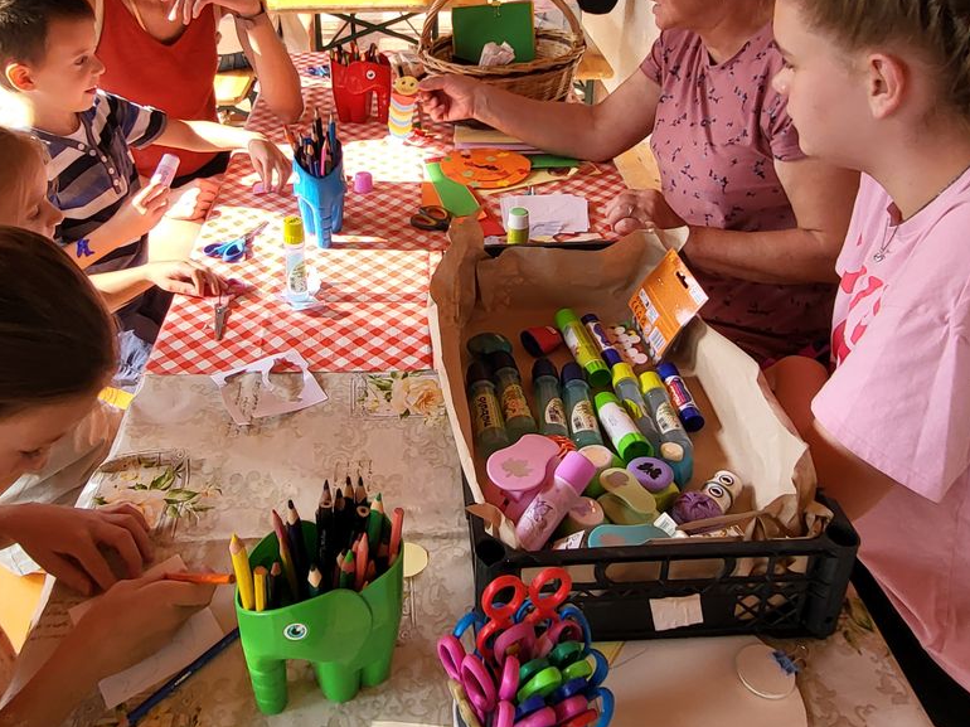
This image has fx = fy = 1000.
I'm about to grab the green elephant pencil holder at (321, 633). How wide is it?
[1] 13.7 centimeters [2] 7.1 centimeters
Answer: 1
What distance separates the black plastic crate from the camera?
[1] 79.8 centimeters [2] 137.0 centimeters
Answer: 1
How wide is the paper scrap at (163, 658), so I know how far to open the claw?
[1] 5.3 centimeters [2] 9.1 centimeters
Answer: 2
